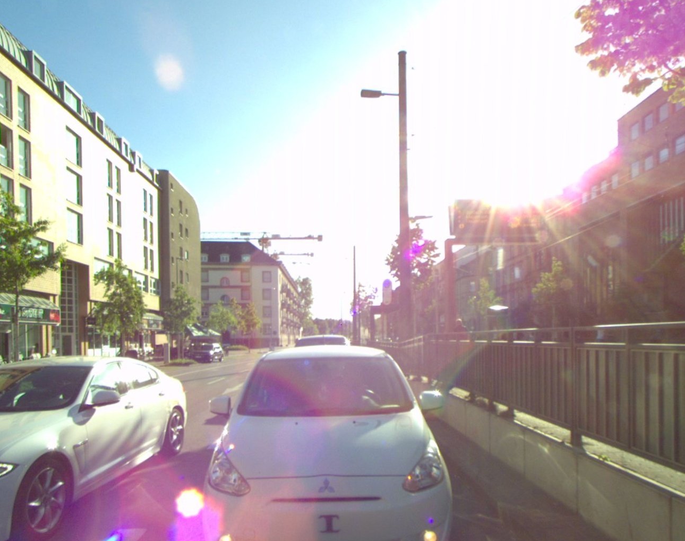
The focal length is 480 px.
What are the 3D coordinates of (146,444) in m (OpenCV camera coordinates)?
(-2.38, 2.10, 5.52)

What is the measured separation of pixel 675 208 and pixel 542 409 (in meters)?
45.1

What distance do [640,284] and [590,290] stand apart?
28.4ft

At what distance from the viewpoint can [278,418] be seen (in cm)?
467

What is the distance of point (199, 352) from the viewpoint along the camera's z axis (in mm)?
39220

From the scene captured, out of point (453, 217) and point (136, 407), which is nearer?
point (136, 407)

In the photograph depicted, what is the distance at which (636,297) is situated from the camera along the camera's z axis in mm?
44382

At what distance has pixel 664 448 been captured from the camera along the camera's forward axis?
2.77 m

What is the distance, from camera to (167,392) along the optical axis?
21.4ft

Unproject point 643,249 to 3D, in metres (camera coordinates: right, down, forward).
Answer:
(26.83, -1.58, 44.94)

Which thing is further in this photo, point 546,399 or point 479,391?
point 479,391

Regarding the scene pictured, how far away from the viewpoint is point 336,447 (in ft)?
10.4

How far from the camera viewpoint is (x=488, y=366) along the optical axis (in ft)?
19.5

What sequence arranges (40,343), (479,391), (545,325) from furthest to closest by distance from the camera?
(545,325)
(40,343)
(479,391)

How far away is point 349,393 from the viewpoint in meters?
4.47

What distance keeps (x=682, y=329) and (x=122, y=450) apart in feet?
147

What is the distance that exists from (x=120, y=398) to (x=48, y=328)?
30186 millimetres

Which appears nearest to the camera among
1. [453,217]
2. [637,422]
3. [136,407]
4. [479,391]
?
[637,422]

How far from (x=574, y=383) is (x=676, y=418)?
1.09 m

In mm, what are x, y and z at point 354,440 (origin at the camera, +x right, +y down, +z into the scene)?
(84, 1230, 3354)

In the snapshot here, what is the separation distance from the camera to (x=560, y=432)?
13.4 feet

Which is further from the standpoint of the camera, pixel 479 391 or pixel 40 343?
pixel 40 343

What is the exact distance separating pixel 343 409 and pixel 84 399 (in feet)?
8.53
